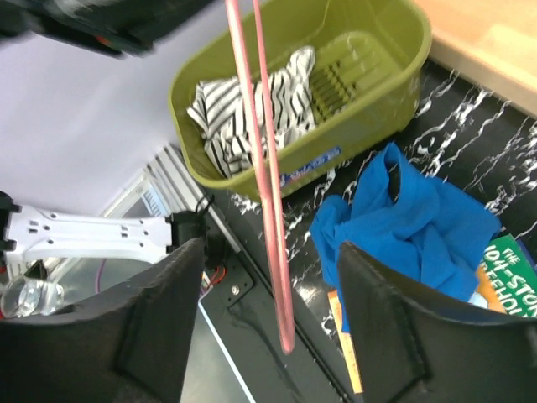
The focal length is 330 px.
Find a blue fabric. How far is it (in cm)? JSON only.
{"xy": [431, 235], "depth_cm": 42.0}
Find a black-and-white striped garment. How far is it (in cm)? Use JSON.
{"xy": [216, 109], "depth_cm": 58.3}
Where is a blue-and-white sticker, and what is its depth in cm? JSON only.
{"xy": [286, 178], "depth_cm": 51.2}
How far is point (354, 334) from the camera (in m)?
0.119
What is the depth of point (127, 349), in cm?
7.4
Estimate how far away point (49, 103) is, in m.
0.574
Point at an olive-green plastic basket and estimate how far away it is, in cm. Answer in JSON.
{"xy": [372, 44], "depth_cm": 59.1}
